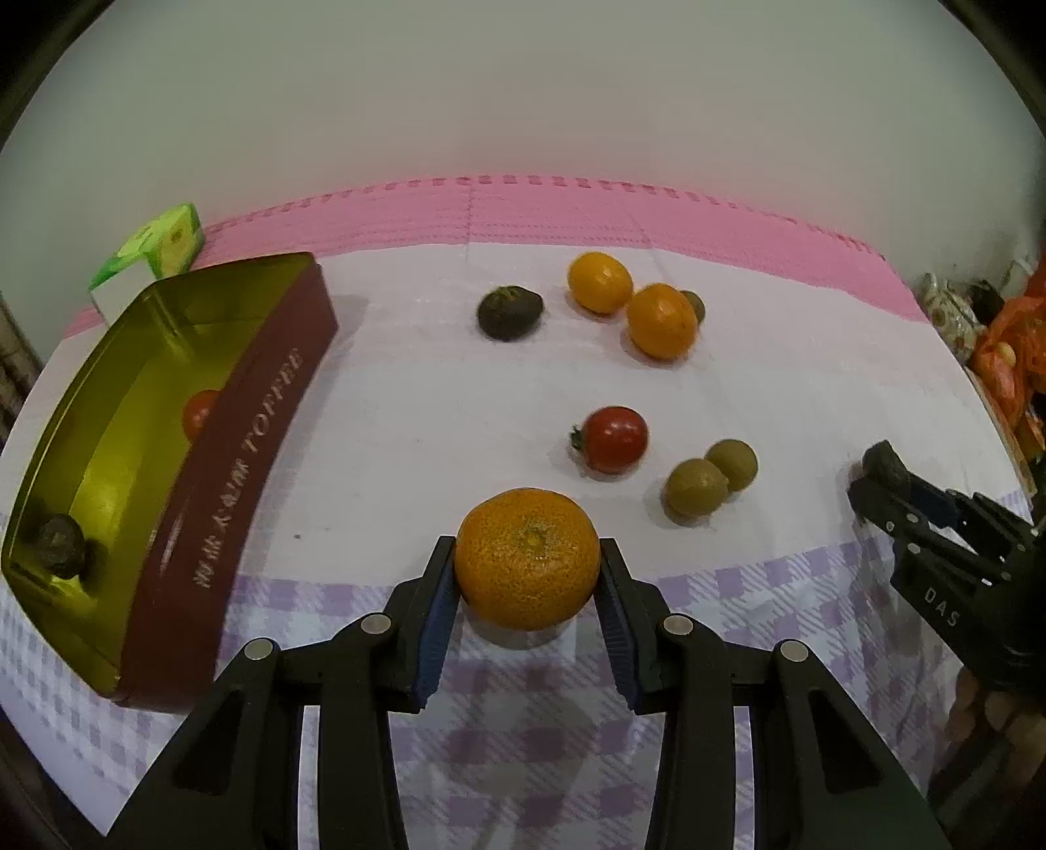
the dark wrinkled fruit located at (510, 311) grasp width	32mm
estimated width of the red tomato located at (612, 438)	29mm
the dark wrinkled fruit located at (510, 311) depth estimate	202mm
